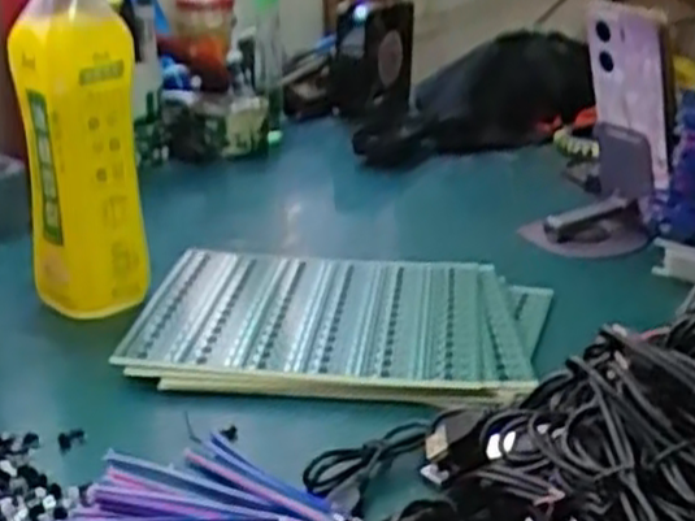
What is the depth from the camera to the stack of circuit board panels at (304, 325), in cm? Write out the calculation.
Opposite edges: (136, 317), (537, 340)
Actual span across the view ≈ 23.5 cm
Span in pixels = sqrt((537 - 136)^2 + (340 - 317)^2) = 402 px
Focal length ≈ 970 px
Distance from the camera = focal length * actual span / span in pixels = 970 * 23.5 / 402 = 56.7 cm
